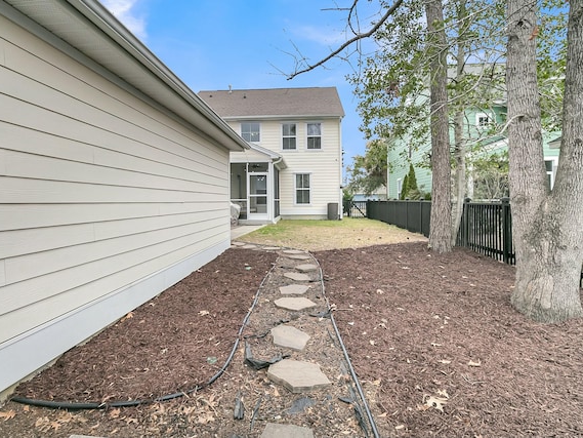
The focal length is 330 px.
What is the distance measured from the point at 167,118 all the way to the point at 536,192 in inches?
168

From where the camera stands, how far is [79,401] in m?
1.87

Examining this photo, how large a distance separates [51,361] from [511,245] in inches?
248

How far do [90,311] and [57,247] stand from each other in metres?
0.66

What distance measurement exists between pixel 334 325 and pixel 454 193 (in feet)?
19.4

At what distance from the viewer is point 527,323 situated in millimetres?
2957

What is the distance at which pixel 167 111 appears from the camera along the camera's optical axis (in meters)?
4.25

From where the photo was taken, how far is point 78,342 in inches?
101

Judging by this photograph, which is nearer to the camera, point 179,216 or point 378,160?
point 179,216

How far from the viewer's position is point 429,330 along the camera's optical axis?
2.93 meters

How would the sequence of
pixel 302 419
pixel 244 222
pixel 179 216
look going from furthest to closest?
pixel 244 222
pixel 179 216
pixel 302 419

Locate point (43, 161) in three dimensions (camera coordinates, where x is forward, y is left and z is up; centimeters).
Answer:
(228, 178, 41)

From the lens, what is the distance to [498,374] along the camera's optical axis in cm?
220

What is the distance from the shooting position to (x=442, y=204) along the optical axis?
6453 millimetres

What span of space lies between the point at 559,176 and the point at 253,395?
312cm

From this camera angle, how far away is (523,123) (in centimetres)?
324

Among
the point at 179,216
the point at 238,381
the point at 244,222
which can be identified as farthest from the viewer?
the point at 244,222

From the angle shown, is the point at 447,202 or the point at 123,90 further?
the point at 447,202

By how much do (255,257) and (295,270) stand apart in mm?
1137

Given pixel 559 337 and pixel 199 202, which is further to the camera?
pixel 199 202

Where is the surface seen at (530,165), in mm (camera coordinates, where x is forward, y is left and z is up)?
(3169, -2274, 509)

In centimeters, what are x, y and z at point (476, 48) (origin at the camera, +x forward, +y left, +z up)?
(422, -236, 217)

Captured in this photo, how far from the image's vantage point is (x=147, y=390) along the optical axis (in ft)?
6.51
